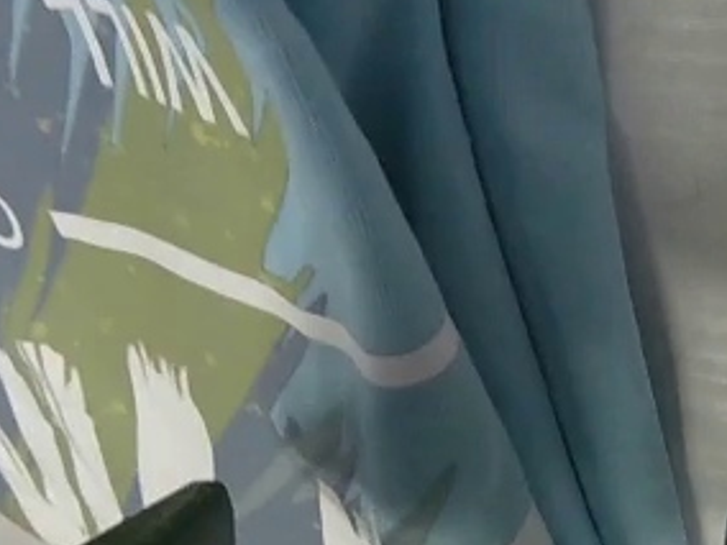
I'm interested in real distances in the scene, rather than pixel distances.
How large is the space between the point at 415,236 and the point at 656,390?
4.2 cm

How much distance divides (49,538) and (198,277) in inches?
6.16

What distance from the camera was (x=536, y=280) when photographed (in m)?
0.125

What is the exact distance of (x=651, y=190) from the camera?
0.377 ft

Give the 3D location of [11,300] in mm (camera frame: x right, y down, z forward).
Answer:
(-63, 6, 194)

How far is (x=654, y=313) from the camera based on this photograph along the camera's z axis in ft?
0.416

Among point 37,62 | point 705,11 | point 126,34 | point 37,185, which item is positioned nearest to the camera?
point 705,11

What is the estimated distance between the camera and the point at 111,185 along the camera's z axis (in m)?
0.146

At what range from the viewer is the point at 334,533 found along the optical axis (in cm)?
15.7

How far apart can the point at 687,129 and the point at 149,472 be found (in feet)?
0.418

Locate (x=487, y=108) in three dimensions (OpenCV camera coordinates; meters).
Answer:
(0.014, -0.018, 0.114)

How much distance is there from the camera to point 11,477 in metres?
0.262

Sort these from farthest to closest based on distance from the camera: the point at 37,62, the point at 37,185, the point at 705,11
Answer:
1. the point at 37,185
2. the point at 37,62
3. the point at 705,11

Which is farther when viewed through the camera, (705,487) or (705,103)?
(705,487)

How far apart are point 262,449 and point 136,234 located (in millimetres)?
38

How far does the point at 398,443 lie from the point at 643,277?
3.7 cm

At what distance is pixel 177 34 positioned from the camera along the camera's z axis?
0.112 meters

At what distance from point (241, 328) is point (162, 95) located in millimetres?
34

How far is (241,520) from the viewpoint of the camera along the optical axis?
0.179 metres

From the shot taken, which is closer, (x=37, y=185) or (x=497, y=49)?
(x=497, y=49)

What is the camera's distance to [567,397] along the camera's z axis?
0.134 m

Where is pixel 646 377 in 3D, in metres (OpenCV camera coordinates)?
(0.037, 0.014, 0.130)
